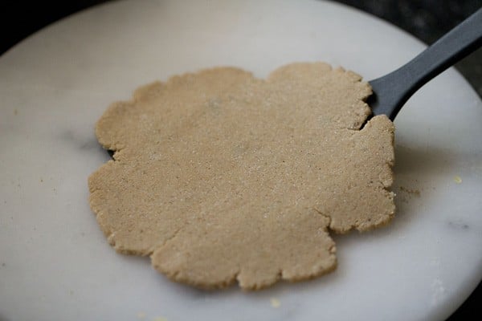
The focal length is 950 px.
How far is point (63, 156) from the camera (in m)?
0.453
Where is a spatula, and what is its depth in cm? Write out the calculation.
Pixel: (425, 67)
Endpoints: (371, 107), (481, 23)
Apparent span = sqrt((481 - 371)^2 + (107 - 23)^2) = 138 px
Actual span: about 6.6 cm
Distance = focal length * actual span / apparent span = 950 * 6.6 / 138 = 45.4 cm
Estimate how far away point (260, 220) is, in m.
0.418
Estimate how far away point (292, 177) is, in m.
0.434
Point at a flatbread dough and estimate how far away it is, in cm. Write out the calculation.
Pixel: (243, 173)
Endpoints: (91, 193), (392, 154)
Apparent span = sqrt((392 - 91)^2 + (193 - 154)^2) = 304 px
Actual span: about 14.0 cm
Distance = focal length * actual span / apparent span = 950 * 14.0 / 304 = 43.8 cm
